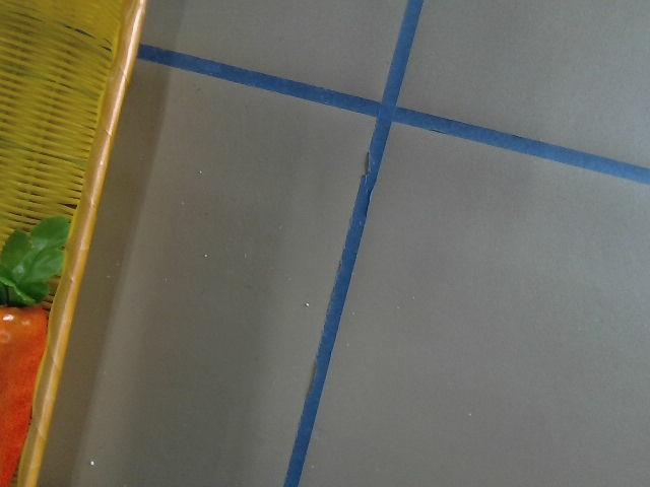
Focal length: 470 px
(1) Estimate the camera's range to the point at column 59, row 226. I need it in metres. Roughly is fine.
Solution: 0.31
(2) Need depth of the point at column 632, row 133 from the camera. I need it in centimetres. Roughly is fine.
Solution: 31
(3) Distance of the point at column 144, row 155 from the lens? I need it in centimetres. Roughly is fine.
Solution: 32
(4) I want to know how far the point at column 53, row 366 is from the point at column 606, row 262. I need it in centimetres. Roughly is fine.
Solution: 35
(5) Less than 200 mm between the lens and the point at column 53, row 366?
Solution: no
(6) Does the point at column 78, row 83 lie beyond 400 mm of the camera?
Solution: no
